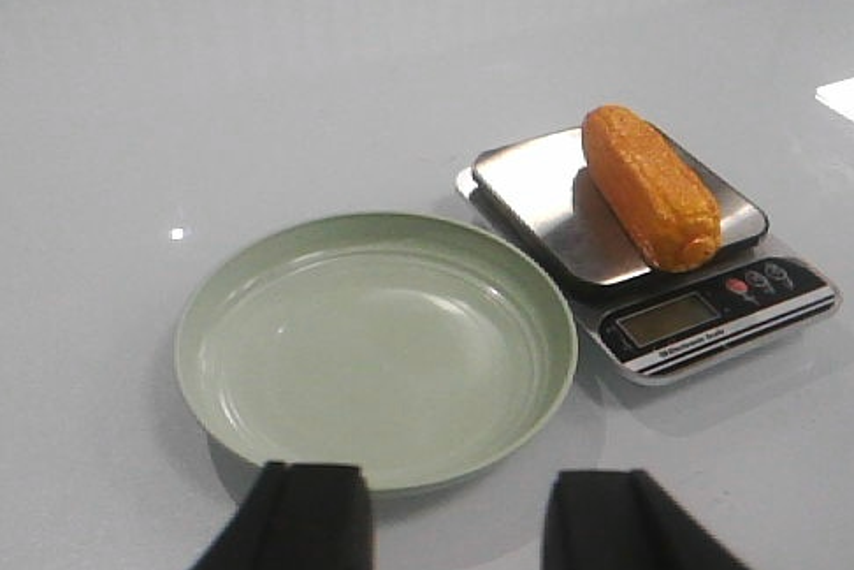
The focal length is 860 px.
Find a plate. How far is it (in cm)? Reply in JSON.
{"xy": [399, 347], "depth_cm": 45.5}
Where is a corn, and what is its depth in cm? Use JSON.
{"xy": [665, 206], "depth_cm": 44.3}
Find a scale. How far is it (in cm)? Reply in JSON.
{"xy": [661, 324], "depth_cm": 45.3}
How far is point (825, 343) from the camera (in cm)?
48.4
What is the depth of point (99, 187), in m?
0.565
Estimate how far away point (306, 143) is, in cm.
61.7
